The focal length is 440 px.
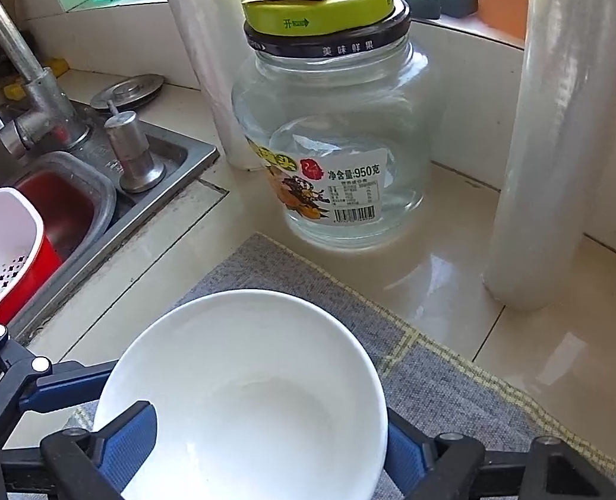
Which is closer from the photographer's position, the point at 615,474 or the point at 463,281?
the point at 615,474

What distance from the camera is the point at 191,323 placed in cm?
15.2

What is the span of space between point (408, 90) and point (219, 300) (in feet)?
0.442

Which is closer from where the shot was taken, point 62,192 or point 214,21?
point 214,21

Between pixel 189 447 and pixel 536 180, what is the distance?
6.94 inches

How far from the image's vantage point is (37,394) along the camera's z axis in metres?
0.141

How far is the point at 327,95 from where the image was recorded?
0.647 feet

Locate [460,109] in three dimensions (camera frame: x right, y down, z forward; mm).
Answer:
(99, -92, 264)

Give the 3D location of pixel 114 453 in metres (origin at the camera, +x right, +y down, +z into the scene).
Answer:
(-0.047, 0.049, 0.092)

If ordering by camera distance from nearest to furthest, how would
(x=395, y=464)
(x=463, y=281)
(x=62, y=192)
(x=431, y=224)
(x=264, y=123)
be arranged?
(x=395, y=464), (x=264, y=123), (x=463, y=281), (x=431, y=224), (x=62, y=192)

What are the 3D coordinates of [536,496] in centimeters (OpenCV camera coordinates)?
(4.2, 4.2, 6.2)

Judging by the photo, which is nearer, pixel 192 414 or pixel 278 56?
pixel 192 414

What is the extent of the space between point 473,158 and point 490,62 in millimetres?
75

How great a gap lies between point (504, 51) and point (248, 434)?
23.4 cm

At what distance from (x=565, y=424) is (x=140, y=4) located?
0.501 meters

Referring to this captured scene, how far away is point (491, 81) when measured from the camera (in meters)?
0.233

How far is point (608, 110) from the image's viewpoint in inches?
5.14

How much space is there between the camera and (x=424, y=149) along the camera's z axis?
0.227 metres

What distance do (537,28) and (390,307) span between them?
16.2 centimetres

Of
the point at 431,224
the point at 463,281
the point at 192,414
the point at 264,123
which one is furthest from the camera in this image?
the point at 431,224

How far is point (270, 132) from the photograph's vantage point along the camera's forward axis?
0.718 ft

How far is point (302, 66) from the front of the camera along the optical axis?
192 mm

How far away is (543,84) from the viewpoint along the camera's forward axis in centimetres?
14.1
